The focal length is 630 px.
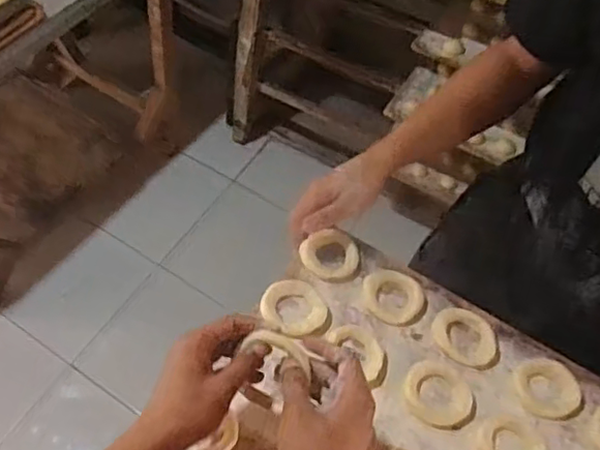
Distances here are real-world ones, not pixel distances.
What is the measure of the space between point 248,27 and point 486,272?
1.08 metres

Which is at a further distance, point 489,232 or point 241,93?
point 241,93

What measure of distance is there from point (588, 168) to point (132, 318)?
1319mm

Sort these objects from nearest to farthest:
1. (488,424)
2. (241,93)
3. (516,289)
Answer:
1. (488,424)
2. (516,289)
3. (241,93)

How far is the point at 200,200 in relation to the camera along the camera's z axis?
6.725ft

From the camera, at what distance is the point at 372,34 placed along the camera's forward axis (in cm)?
210.9

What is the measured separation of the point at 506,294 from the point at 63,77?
1.71 meters

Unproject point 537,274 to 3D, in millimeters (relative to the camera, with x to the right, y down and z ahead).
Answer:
(305, 70, 921)

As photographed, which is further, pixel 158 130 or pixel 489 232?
pixel 158 130

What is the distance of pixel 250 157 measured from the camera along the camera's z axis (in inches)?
84.29

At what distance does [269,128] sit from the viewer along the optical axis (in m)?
2.16

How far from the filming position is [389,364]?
70.5 centimetres

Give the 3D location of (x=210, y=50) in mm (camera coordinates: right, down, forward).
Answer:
(-298, -557, 2030)

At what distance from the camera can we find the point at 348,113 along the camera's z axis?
6.991 feet

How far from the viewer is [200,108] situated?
2118 mm

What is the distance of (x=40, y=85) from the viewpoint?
2082 millimetres

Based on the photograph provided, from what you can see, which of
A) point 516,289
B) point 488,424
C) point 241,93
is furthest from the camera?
point 241,93

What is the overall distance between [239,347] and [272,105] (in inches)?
64.01

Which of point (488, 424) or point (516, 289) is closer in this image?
point (488, 424)

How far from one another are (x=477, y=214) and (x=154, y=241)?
1181mm

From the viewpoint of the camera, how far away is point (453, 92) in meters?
0.81

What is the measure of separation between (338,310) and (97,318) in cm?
119.1

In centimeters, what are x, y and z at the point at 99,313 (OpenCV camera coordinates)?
(-58.8, 26.0, 175.1)
